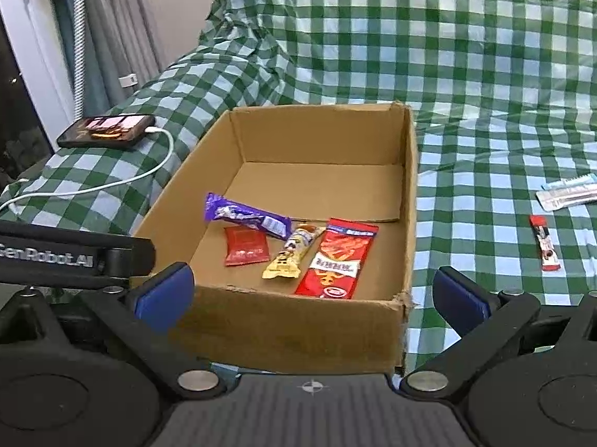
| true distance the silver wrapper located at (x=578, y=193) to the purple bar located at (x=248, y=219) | 48 centimetres |
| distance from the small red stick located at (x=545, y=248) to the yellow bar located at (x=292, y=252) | 32 centimetres |
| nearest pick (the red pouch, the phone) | the red pouch |
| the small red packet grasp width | 5 centimetres |
